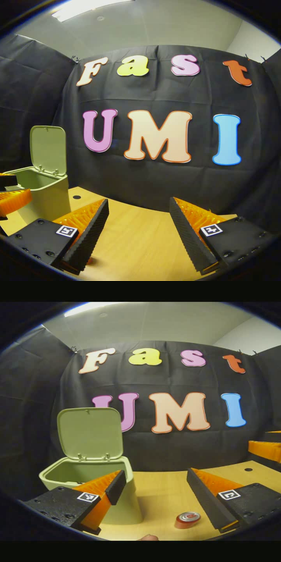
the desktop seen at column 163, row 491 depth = 514 mm
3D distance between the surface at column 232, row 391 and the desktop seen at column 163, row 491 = 824 mm
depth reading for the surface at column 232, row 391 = 640 mm
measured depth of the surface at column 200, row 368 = 708 mm
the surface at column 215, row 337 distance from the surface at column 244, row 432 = 2013 mm
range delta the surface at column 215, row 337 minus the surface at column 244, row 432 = 733 mm
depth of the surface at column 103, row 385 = 791 mm
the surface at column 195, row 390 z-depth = 696 mm
